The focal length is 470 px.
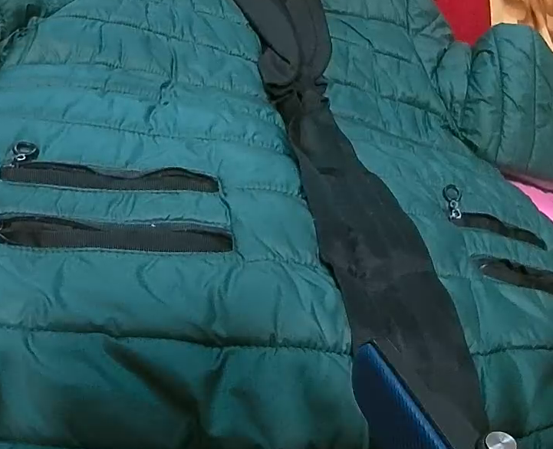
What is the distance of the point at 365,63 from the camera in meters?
0.44

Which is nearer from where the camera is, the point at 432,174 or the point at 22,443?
the point at 22,443

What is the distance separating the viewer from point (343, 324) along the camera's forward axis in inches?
7.40

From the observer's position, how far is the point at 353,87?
41.9cm

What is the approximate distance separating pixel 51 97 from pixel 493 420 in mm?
305

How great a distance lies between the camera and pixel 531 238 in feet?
1.08

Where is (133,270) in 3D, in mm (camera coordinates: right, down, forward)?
(-56, 18, 178)

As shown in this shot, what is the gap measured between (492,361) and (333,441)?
10.6 centimetres

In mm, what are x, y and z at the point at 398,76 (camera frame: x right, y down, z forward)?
(127, -144, 448)

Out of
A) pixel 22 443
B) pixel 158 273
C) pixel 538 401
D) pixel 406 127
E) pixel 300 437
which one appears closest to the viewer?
pixel 22 443

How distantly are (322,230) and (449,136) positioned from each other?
0.933ft

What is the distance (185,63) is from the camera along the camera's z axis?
0.35m

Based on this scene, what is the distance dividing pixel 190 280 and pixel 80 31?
249mm

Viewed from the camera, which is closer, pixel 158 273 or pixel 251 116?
pixel 158 273

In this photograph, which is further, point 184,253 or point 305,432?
point 184,253

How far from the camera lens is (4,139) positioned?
223 millimetres

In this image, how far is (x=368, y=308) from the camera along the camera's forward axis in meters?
0.20

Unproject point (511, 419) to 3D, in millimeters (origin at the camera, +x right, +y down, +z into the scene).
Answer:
(119, 91, 195)

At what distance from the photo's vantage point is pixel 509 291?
26.2 cm

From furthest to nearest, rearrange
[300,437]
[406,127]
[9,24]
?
[406,127] → [9,24] → [300,437]

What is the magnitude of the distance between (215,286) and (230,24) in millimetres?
304

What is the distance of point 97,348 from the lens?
15.1cm

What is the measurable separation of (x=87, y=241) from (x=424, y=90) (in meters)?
0.38
